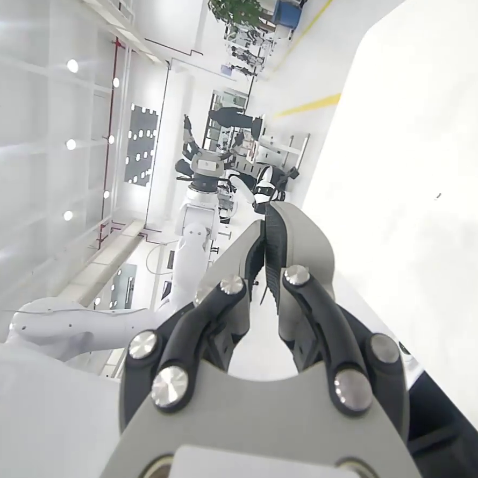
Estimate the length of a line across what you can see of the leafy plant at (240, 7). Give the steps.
Actual size ≈ 108.4 cm
Opposite edges: (208, 1), (264, 12)
Size in the image = √((264 − 208)² + (12 − 1)²) = 57 px
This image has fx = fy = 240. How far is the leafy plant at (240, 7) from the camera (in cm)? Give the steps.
Depth = focal length × actual size / size in the image = 240 × 108.4 / 57 = 456.4 cm
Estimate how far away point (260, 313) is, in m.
3.076
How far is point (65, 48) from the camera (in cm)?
530.0
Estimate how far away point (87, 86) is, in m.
6.007
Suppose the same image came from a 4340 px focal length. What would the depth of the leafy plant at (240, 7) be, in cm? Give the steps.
Depth = focal length × actual size / size in the image = 4340 × 108.4 / 57 = 8253.6 cm
